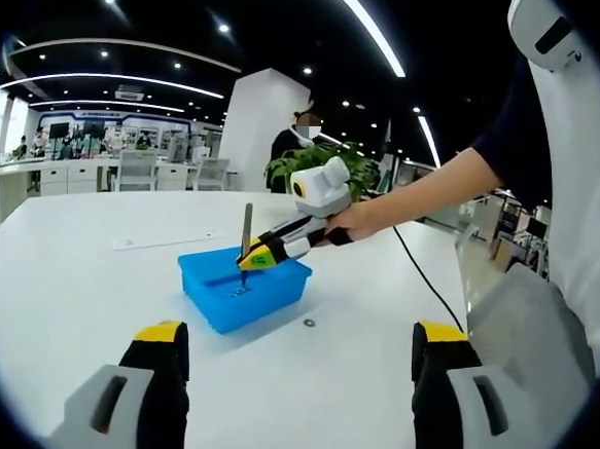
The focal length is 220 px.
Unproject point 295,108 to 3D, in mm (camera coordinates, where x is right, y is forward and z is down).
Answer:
(-70, 3472, -2068)

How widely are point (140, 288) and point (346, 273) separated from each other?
0.398 metres

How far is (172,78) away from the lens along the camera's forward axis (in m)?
3.406

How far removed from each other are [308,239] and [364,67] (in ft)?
11.522

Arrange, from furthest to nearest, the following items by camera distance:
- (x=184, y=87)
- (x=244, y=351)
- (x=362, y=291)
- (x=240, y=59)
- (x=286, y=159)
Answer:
(x=184, y=87), (x=240, y=59), (x=286, y=159), (x=362, y=291), (x=244, y=351)

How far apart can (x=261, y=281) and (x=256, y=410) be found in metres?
0.234

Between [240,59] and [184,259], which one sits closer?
[184,259]

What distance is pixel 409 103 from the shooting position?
322.4cm

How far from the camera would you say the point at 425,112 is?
3.265m

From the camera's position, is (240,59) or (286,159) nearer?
(286,159)

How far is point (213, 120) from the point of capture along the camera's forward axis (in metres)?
5.260

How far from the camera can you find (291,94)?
3311 mm

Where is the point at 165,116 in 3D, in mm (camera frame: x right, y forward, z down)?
(-3730, 4633, -3024)

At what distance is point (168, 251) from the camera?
37.2 centimetres

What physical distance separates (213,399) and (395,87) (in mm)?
4066

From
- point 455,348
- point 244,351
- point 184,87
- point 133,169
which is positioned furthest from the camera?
point 184,87

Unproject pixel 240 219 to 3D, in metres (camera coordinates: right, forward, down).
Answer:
(-0.197, 0.701, -0.018)

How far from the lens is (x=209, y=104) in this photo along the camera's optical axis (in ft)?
15.687

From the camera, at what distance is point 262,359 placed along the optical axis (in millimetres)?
198

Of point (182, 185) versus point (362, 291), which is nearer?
point (362, 291)

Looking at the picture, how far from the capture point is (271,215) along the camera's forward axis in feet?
2.758

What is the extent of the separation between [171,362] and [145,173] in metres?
2.582

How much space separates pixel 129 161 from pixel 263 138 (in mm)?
2048
